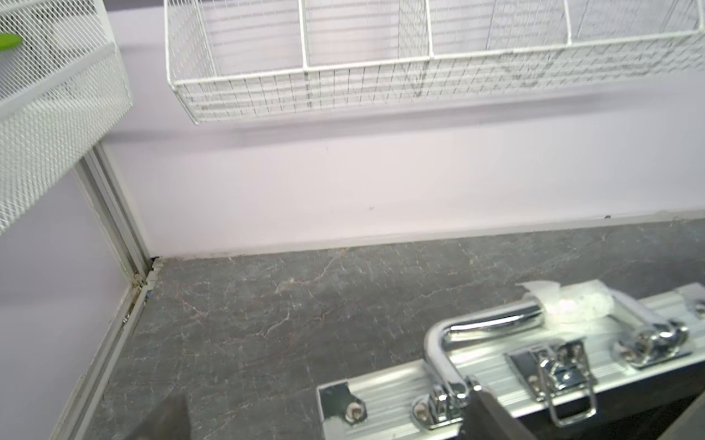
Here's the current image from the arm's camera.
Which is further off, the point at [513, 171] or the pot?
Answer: This image doesn't seem to have a pot in it.
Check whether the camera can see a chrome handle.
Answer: yes
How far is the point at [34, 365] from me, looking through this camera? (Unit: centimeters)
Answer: Close to 39.4 cm.
